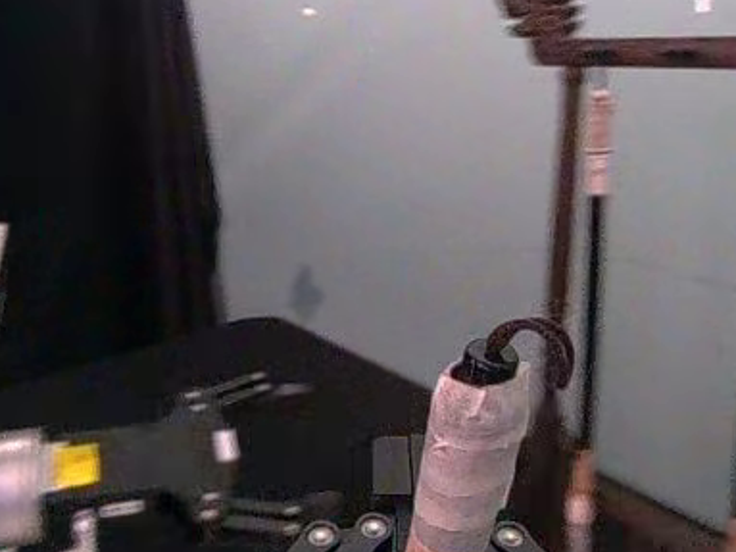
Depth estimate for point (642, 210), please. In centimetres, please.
53.2 cm

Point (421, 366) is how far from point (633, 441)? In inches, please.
9.4 in

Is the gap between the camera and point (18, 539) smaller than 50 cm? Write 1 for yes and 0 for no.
1

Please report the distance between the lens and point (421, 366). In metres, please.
0.772 m

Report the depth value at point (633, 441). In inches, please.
23.2 in

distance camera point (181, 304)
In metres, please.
1.043 m

